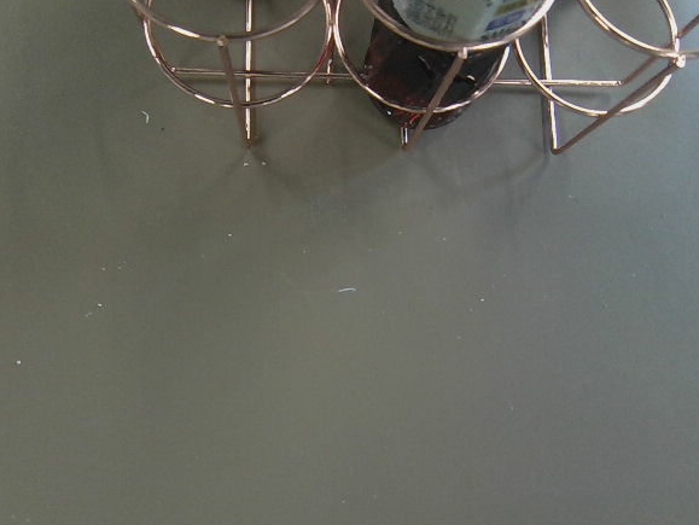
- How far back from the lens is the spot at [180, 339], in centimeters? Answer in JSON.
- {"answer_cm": 30.8}
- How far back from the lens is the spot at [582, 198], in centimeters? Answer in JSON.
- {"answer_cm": 34.0}
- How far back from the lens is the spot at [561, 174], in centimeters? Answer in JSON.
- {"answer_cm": 34.1}
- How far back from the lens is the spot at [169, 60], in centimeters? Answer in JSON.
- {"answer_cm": 32.9}
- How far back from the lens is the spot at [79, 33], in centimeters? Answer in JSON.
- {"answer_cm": 32.7}
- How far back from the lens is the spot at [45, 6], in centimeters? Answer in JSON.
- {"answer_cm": 32.7}
